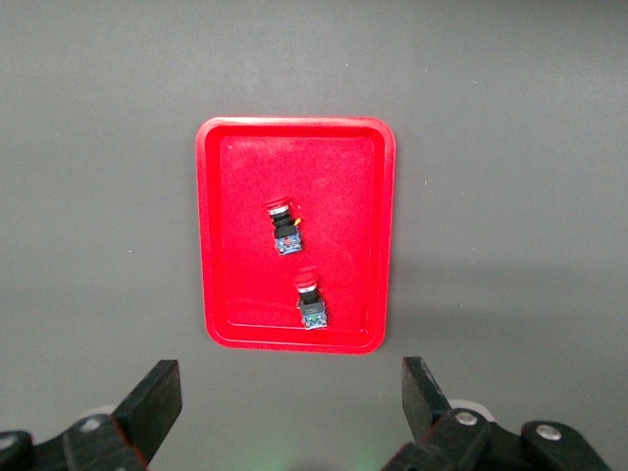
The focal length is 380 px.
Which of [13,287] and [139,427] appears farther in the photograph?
[13,287]

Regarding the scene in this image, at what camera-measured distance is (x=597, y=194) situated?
0.506 m

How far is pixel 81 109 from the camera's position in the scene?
0.536 meters

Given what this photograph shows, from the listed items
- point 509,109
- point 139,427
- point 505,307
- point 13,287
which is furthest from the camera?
point 13,287

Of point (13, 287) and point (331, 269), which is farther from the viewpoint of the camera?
point (13, 287)

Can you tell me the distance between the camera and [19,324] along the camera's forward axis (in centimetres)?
62.1

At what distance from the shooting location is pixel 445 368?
577 millimetres

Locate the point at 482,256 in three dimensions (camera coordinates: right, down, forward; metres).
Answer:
(0.234, 0.024, 0.536)

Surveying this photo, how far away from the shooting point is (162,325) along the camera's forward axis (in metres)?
0.601

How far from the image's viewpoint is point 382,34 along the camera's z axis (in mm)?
485

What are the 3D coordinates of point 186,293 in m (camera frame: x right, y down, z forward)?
(-0.201, 0.084, 0.585)

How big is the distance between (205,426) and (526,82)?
704 mm

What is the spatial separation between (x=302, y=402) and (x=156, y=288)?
294 millimetres

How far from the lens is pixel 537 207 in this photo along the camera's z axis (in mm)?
515

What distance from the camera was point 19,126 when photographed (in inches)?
21.60

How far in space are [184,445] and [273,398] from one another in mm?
187

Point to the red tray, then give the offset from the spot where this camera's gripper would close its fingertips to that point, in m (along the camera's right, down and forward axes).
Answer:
(235, 294), offset (-0.113, 0.022, 0.415)

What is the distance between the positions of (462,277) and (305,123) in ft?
1.012
